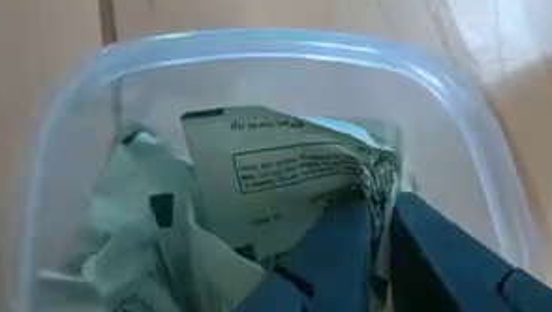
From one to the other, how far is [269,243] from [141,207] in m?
0.03

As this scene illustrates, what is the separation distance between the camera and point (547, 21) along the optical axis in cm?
25.5

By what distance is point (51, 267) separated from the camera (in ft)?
0.45

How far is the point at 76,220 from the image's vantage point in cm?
14.3

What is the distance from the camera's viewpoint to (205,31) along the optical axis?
177mm

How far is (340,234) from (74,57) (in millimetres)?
99

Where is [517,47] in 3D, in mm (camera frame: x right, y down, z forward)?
(97, -44, 238)

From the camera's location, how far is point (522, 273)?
7.4 cm

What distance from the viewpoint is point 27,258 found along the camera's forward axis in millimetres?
134

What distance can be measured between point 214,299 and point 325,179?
0.03 m

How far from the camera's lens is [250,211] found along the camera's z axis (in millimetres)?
118

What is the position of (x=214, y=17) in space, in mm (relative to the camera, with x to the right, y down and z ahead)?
(-18, -41, 181)

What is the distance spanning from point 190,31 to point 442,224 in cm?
10.7

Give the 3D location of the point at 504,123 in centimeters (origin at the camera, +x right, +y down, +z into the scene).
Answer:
(8.3, -1.2, 21.5)

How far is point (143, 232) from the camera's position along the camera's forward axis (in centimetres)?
11.8

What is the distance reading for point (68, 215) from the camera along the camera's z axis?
142 mm
